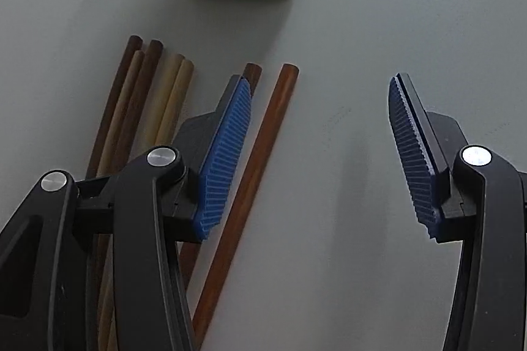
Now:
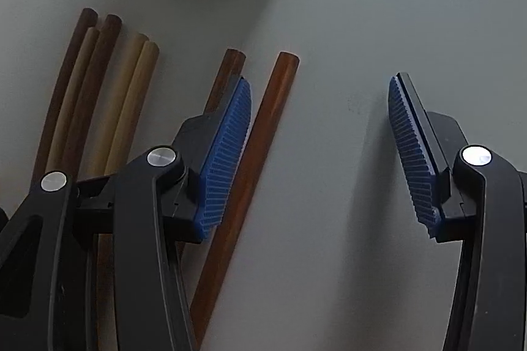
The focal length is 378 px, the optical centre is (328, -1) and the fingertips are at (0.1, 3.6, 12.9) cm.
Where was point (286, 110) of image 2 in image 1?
[288, 115]
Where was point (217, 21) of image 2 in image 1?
[241, 43]
